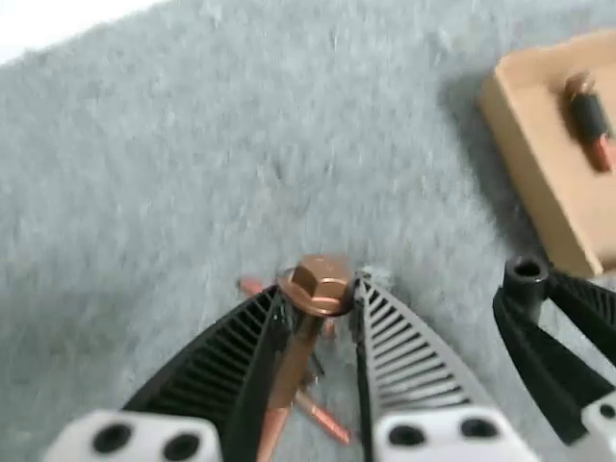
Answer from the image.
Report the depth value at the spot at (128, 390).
The camera is 0.288 meters from the spot at (128, 390).
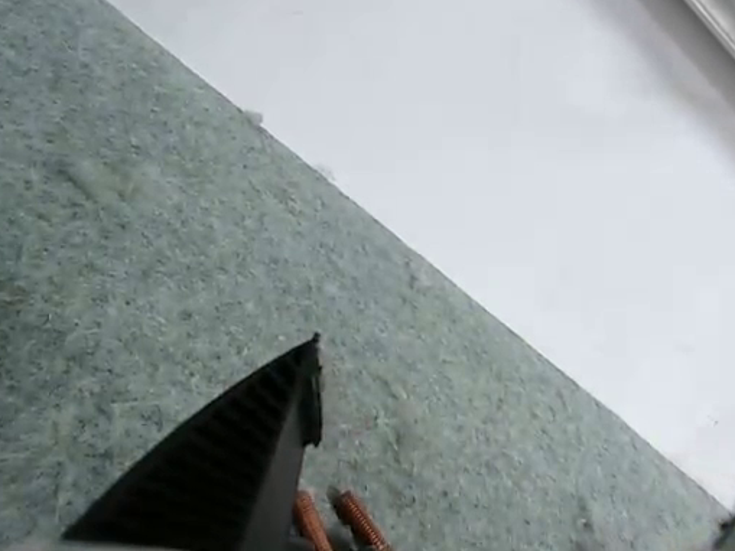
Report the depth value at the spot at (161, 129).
The camera is 0.361 meters from the spot at (161, 129).
